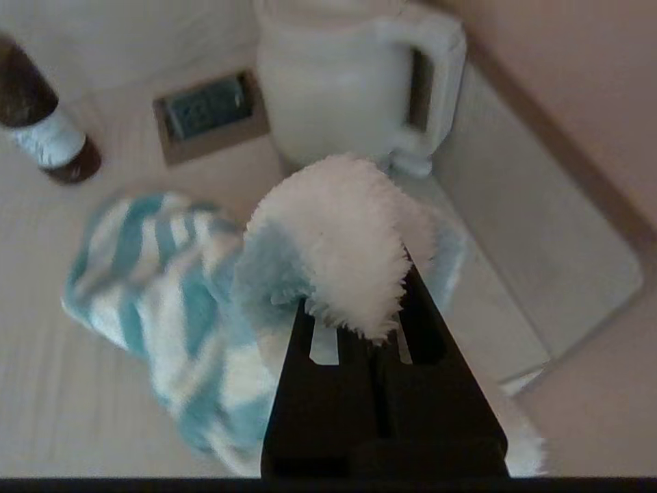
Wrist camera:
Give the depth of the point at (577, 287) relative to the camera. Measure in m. 0.302m
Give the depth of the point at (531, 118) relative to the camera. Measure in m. 0.294m
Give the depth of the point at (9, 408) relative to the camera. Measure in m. 0.389m
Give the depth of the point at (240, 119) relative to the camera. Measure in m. 0.545m
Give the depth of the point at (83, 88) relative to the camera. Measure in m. 0.590m
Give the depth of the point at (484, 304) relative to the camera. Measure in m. 0.392m
